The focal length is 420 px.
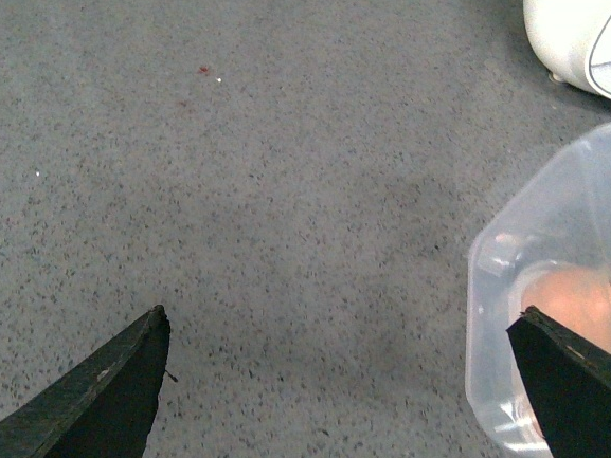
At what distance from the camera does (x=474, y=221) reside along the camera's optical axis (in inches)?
11.20

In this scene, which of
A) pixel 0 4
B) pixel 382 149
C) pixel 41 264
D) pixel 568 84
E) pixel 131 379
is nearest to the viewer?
pixel 131 379

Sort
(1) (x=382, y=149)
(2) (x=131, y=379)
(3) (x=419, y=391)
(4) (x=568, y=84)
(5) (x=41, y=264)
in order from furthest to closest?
(4) (x=568, y=84)
(1) (x=382, y=149)
(5) (x=41, y=264)
(3) (x=419, y=391)
(2) (x=131, y=379)

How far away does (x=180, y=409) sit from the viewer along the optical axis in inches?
8.24

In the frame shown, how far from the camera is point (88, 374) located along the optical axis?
73 millimetres

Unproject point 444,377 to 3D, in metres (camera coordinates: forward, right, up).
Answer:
(0.224, 0.074, -0.079)

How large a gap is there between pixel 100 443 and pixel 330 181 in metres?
0.245

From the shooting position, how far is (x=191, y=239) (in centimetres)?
26.7

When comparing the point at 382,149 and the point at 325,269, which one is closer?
the point at 325,269

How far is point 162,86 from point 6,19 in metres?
0.191

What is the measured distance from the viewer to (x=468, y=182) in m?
0.304

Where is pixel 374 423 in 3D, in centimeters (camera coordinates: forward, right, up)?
(20.9, 3.4, -9.7)

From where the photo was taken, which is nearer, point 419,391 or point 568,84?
point 419,391

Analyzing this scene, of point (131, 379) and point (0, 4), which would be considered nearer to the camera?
point (131, 379)

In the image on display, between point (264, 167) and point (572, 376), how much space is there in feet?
0.816

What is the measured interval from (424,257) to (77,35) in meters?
0.370

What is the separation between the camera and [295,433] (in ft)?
0.674

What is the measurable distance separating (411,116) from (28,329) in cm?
30.2

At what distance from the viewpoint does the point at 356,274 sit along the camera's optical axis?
25.7 cm

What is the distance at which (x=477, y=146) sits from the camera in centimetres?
32.5

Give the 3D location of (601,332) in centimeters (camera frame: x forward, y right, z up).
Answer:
(18.0, 12.7, -4.4)

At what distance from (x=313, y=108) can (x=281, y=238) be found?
0.129m

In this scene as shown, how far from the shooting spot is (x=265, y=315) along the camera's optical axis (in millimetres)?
240
